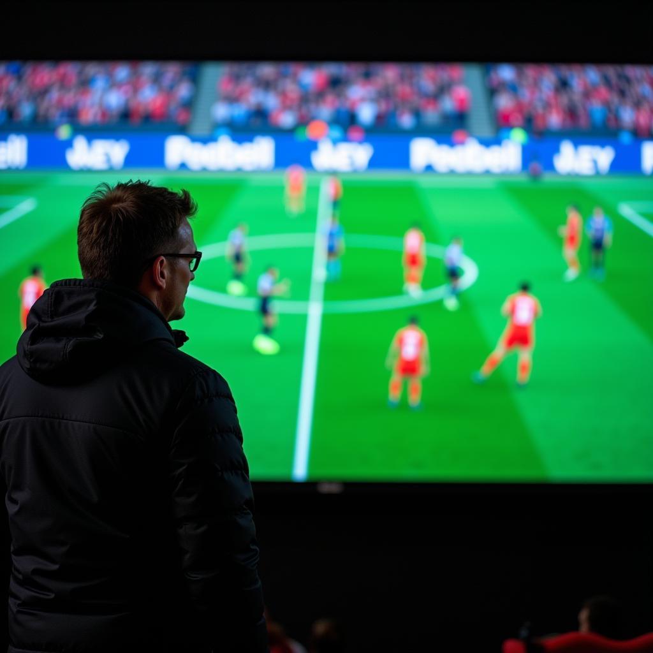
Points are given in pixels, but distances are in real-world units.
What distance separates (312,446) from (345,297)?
1.26m

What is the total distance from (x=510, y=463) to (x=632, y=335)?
3.66 feet

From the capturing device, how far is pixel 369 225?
5984 millimetres

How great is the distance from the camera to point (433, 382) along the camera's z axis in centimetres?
512

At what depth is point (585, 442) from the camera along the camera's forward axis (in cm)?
480

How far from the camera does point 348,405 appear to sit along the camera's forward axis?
5.07 m

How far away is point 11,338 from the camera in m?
4.64

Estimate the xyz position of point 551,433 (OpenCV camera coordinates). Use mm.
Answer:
(1335, 634, 4887)

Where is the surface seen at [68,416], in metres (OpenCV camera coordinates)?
(-0.52, 0.18, 1.64)

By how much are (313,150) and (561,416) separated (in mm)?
2234

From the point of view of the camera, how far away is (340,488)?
466cm

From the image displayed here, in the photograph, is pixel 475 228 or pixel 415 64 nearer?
pixel 415 64

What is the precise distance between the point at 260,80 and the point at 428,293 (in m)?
1.78

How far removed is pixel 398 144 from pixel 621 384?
79.0 inches

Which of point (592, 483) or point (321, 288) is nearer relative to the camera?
point (592, 483)

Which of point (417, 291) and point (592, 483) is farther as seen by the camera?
point (417, 291)

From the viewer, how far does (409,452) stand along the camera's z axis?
4.79 meters

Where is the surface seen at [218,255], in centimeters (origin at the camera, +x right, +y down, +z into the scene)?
(-80, -52, 607)

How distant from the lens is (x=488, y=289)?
532 centimetres

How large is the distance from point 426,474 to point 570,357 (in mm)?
1218

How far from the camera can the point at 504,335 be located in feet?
16.8
